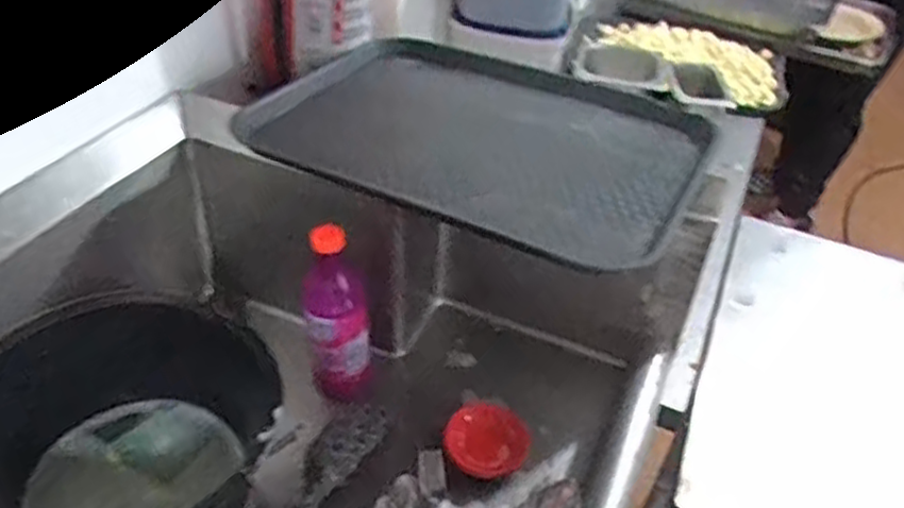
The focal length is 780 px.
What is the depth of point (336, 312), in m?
0.797
